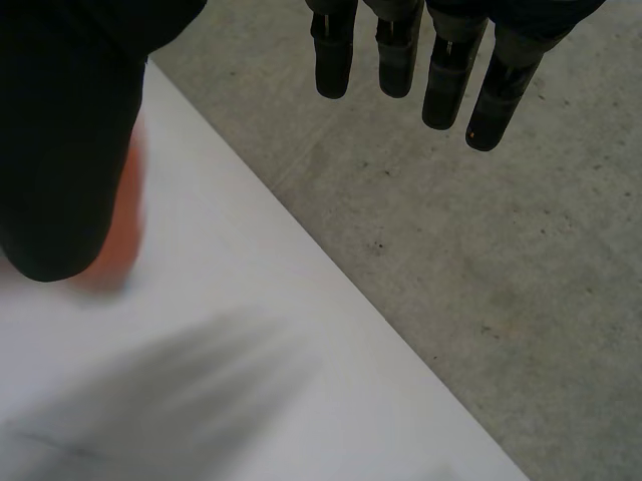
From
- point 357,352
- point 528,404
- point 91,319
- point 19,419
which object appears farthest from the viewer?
point 528,404

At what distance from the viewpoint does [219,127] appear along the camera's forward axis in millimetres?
750

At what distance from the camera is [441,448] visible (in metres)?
0.451

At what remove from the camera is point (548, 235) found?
0.552 metres

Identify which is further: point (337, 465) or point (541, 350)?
point (541, 350)

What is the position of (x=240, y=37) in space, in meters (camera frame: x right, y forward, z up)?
(-0.143, 0.724, 0.369)

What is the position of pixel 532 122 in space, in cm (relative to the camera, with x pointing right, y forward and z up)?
(30.3, 55.3, 16.2)

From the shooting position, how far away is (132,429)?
0.217 meters

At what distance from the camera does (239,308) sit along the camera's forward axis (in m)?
0.373

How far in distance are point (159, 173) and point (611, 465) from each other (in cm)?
70.4

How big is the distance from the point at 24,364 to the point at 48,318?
0.034 metres

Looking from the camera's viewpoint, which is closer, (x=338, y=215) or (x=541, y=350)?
(x=541, y=350)

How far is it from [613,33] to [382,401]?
55.4 centimetres

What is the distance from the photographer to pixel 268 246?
20.62 inches

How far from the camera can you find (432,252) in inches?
24.14

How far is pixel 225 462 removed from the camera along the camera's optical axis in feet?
0.795

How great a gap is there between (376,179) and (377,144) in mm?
56

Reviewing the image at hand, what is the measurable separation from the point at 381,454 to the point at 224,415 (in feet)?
0.565

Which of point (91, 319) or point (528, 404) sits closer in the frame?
point (91, 319)

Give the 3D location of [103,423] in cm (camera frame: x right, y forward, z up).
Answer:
(-11.4, 20.9, -9.9)

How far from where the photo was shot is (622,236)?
51.9 centimetres

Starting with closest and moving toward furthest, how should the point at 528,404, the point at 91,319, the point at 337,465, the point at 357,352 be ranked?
the point at 91,319 < the point at 337,465 < the point at 357,352 < the point at 528,404

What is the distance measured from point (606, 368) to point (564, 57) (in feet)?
1.406
